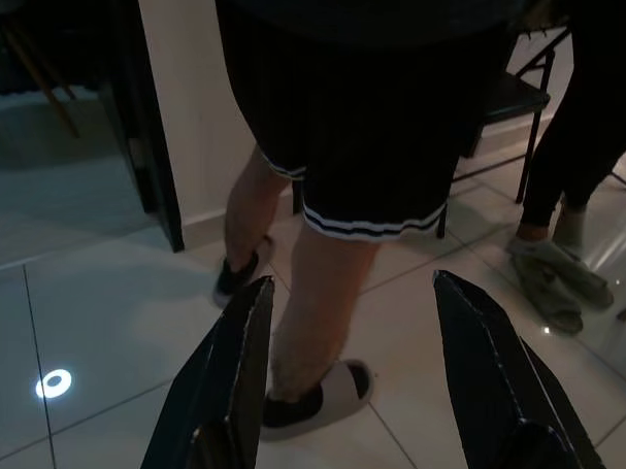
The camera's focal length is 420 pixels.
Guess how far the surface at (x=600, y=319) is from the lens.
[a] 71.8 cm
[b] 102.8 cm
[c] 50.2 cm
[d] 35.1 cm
b
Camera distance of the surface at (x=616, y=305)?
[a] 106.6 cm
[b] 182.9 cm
a
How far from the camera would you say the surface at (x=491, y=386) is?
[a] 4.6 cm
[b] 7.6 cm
b
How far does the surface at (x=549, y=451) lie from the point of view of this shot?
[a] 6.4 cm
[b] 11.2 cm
a
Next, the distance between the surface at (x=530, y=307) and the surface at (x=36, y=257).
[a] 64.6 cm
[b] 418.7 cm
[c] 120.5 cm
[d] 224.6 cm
c
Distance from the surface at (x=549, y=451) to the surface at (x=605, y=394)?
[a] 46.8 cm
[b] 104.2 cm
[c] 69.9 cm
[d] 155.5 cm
b
